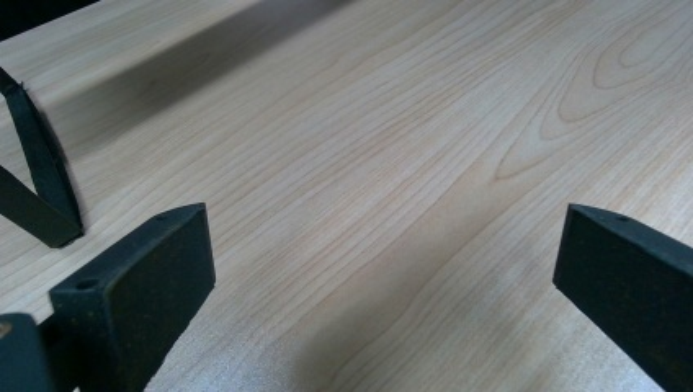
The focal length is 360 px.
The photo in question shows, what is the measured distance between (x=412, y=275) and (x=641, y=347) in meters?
0.07

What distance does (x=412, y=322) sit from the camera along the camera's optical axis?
119mm

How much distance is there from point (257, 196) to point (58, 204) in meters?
0.10

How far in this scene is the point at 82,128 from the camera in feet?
0.74

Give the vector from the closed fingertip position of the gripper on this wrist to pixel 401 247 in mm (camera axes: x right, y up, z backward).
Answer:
(11, -13, -25)

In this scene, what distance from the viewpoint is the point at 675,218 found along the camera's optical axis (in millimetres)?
129

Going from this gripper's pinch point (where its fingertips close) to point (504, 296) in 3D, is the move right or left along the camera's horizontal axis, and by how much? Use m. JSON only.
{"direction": "right", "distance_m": 0.044}

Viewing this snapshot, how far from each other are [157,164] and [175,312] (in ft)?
0.45

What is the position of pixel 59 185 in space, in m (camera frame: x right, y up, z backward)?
(-0.146, 0.005, -0.180)

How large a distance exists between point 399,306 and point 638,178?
0.11m

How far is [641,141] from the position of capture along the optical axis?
15.3 centimetres

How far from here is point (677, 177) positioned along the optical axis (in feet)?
0.46

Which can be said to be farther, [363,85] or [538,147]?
[363,85]

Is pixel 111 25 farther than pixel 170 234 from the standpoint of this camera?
Yes

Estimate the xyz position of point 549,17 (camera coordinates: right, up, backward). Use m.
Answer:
(0.131, 0.114, -0.225)

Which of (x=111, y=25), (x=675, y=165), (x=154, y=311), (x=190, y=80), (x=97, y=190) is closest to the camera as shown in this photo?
(x=154, y=311)

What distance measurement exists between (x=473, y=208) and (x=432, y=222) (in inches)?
0.71

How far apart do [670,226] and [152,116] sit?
26.2 cm

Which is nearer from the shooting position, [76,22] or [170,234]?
[170,234]

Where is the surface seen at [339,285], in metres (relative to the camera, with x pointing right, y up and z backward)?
(-0.002, -0.033, -0.132)

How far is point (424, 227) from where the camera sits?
5.58 inches

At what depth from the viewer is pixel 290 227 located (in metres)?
0.15

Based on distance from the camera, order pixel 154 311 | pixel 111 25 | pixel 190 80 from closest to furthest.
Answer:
pixel 154 311 → pixel 190 80 → pixel 111 25

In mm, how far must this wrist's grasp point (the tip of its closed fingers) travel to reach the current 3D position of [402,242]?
31

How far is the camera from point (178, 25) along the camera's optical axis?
30.2 cm

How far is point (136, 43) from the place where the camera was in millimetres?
294

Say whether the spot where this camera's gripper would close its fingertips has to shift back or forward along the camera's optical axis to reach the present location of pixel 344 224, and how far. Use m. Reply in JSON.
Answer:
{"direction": "forward", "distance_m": 0.036}
